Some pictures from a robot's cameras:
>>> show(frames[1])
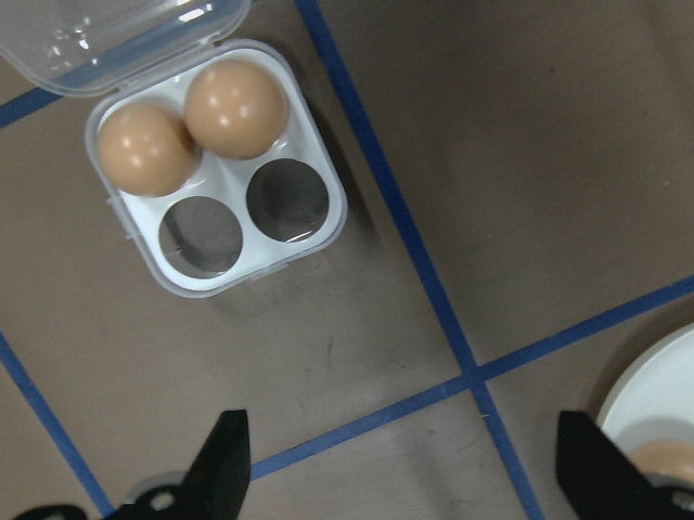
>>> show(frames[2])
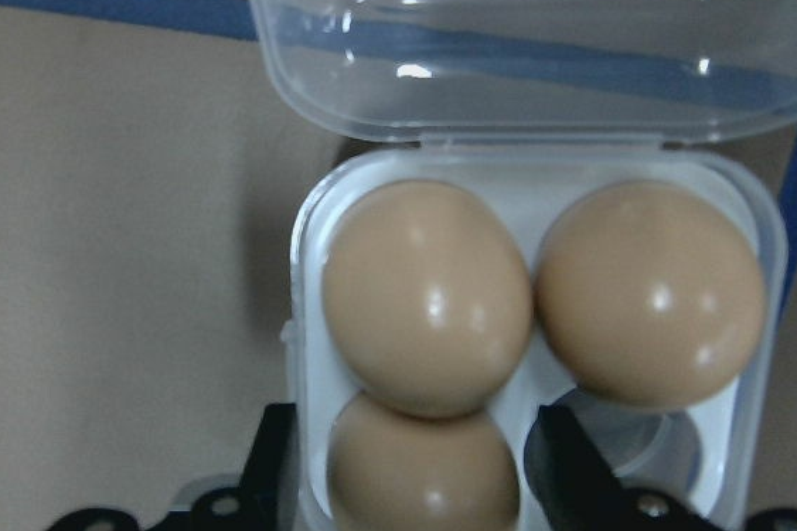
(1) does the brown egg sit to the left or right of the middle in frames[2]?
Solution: right
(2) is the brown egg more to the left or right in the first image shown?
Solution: left
